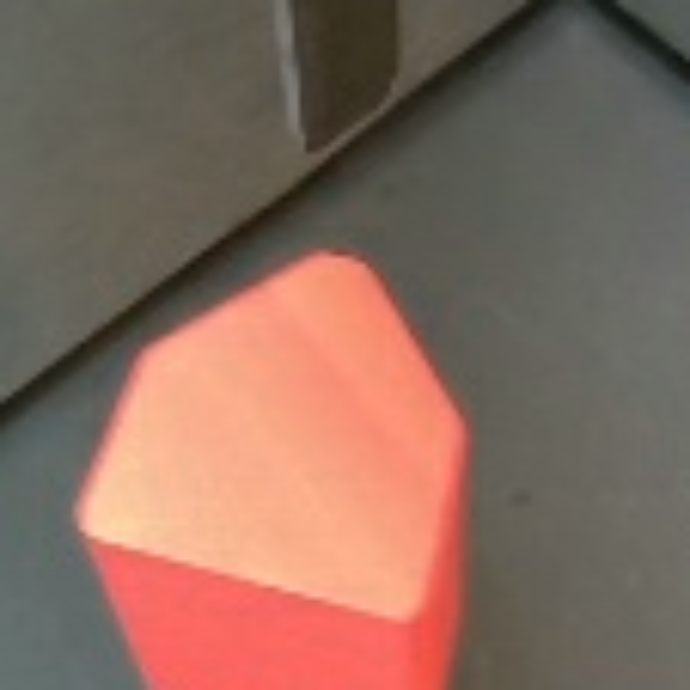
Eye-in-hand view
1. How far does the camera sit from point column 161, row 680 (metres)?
0.163 metres
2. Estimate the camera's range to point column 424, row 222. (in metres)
0.313 metres
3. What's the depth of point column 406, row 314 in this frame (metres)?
0.293 metres
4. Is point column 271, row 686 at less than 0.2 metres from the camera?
yes
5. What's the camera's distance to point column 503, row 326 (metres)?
0.288 metres
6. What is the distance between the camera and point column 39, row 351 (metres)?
0.284 metres
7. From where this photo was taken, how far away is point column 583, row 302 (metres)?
0.290 metres
